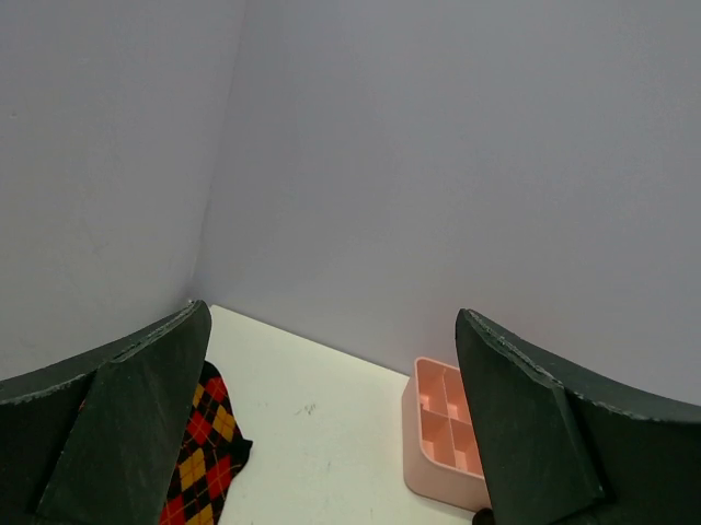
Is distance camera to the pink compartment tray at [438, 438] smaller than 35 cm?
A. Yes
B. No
B.
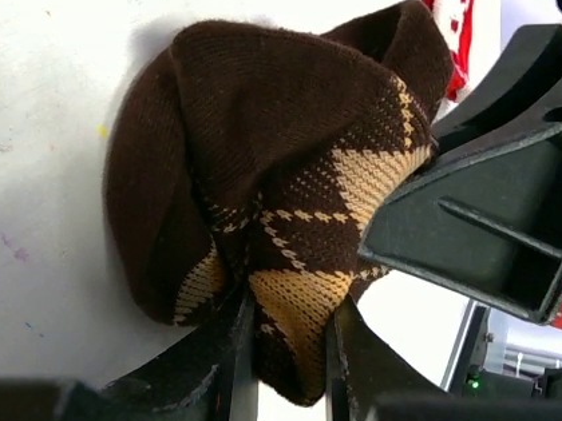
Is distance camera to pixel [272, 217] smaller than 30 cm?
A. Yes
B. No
A.
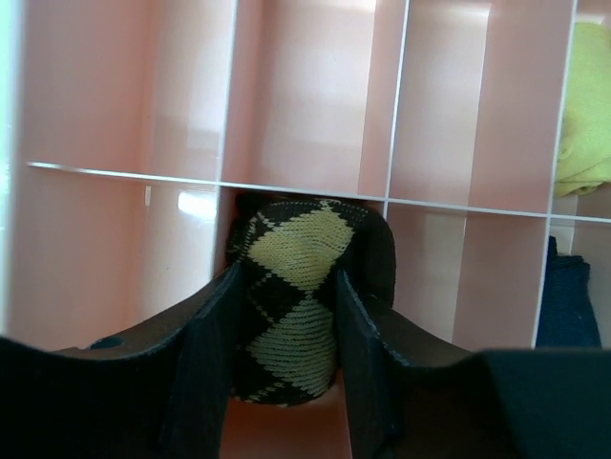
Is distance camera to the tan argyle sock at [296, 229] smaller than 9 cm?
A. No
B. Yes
A.
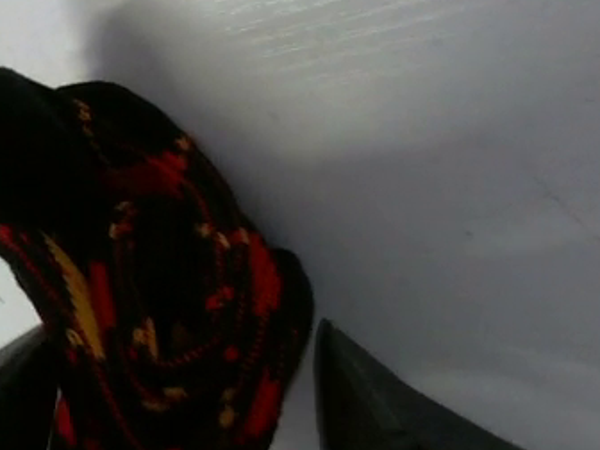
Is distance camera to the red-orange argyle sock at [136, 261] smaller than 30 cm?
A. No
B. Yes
B.
